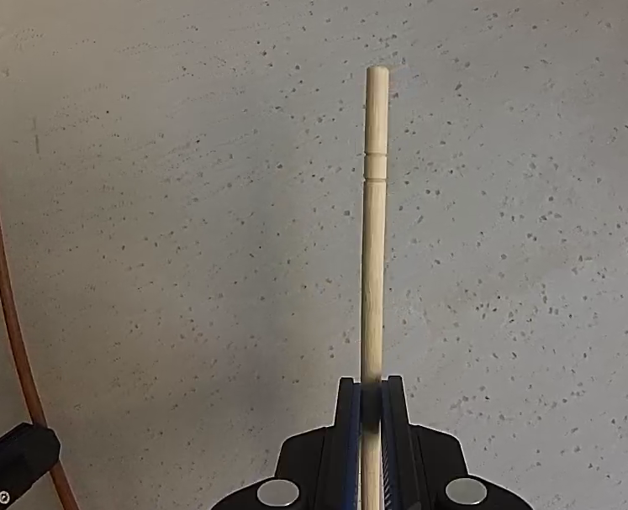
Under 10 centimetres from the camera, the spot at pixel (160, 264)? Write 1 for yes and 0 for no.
0
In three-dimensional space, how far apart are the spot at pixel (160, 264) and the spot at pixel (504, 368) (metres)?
0.13 metres
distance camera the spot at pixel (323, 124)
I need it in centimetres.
16 centimetres
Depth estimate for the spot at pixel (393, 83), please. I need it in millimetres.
150 millimetres
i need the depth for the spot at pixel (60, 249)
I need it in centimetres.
21 centimetres
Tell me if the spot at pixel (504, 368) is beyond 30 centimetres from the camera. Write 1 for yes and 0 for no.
0
